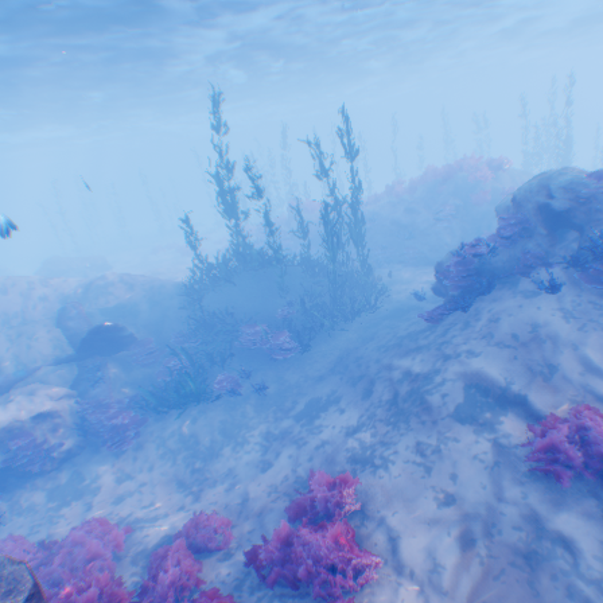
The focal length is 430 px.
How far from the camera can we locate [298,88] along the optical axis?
4897 cm

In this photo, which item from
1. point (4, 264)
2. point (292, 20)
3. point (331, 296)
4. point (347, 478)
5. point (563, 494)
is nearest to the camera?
point (563, 494)

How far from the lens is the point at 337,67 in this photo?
40.7 meters

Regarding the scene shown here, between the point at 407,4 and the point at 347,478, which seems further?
the point at 407,4

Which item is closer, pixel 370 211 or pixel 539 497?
pixel 539 497

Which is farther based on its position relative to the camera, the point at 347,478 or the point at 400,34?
the point at 400,34

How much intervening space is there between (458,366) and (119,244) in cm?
5401

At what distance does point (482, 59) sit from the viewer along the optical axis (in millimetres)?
49968

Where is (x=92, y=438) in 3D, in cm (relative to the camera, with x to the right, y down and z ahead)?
(-672, 455, 1455)

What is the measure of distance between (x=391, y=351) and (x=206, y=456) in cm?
644

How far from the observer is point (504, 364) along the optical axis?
29.8 ft

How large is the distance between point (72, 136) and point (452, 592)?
214 feet

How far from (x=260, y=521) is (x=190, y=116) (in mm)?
57164

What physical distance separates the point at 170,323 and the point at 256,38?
60.0ft

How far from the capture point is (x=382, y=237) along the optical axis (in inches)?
997

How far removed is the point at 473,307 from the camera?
11.2 metres

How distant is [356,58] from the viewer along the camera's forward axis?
3773 cm

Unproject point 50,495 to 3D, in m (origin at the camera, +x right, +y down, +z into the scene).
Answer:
(-7.35, 5.86, 13.20)

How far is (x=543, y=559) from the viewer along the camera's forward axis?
5866 mm

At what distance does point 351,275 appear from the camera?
62.7 ft

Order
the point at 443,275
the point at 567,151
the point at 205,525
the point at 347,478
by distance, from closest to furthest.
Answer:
the point at 347,478, the point at 205,525, the point at 443,275, the point at 567,151

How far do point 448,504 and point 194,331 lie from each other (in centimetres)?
1284

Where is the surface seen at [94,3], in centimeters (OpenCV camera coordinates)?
(-770, -1123, 1891)
